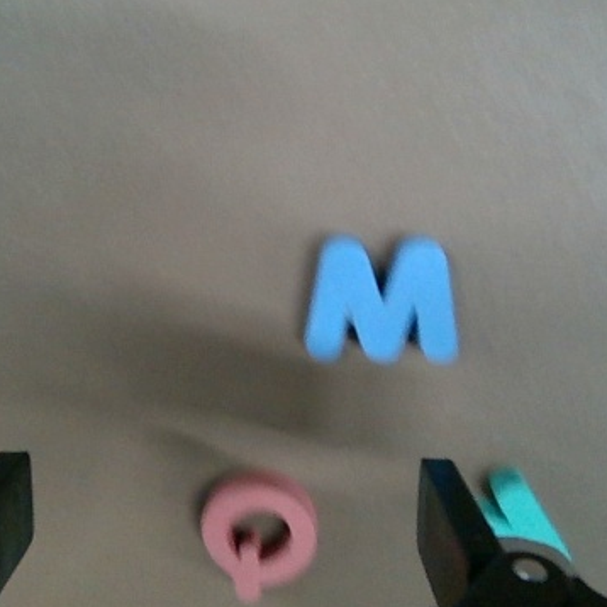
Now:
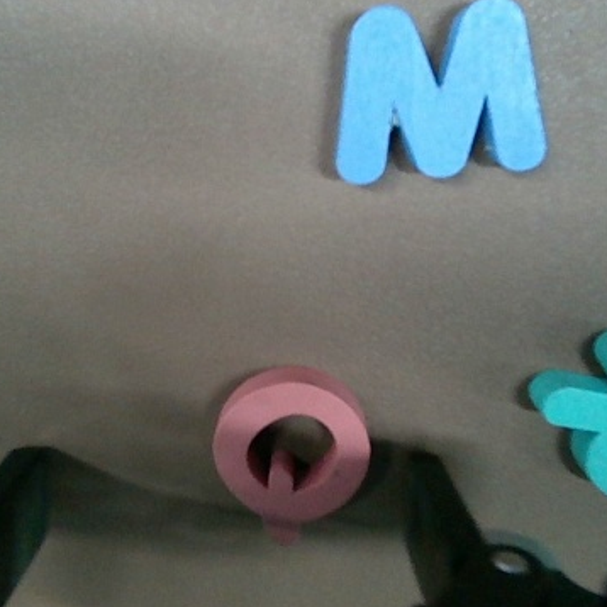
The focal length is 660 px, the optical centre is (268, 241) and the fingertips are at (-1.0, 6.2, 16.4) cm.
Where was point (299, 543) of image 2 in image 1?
[260, 599]
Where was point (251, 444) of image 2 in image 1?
[229, 525]
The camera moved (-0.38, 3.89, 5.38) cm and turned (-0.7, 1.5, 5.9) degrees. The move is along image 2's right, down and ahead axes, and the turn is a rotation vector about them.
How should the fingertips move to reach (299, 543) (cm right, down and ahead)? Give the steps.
Match in image 1: (260, 599)
Lens distortion: small
With the camera's turn undone = (260, 599) rotated by (0.7, -1.5, -5.9) degrees = (279, 588)
Parallax in y = 588 - 543 = 45 px
Pixels from centre = 588 - 241 = 347 px
Depth = (focal length · move down - pixels from centre · move ahead) / parallax = (660 · 3.89 - 347 · 5.38) / 45 = (2567.4 - 1866.86) / 45 = 700.54 / 45 = 15.6 cm
Right of the camera = (x - centre x) · depth / focal length = (299 - 268) · 15.6 / 660 = 0.7 cm
Down from the camera = (y - centre y) · depth / focal length = (543 - 241) · 15.6 / 660 = 7.1 cm
From the fingertips = (right, down, depth) - fingertips = (0.7, 7.1, 15.6) - (-1.0, 6.2, 16.4) = (1.7, 0.9, -0.8) cm
Between the fingers? yes
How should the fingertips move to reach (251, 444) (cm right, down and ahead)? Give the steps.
Match in image 1: (229, 525)
Lens distortion: small
With the camera's turn undone = (229, 525) rotated by (0.7, -1.5, -5.9) degrees = (241, 519)
Parallax in y = 519 - 444 = 75 px
Pixels from centre = 519 - 241 = 278 px
Depth = (focal length · move down - pixels from centre · move ahead) / parallax = (660 · 3.89 - 278 · 5.38) / 75 = (2567.4 - 1495.64) / 75 = 1071.76 / 75 = 14.3 cm
Right of the camera = (x - centre x) · depth / focal length = (251 - 268) · 14.3 / 660 = -0.4 cm
Down from the camera = (y - centre y) · depth / focal length = (444 - 241) · 14.3 / 660 = 4.4 cm
From the fingertips = (right, down, depth) - fingertips = (-0.4, 4.4, 14.3) - (-1.0, 6.2, 16.4) = (0.6, -1.8, -2.1) cm
Between the fingers? no
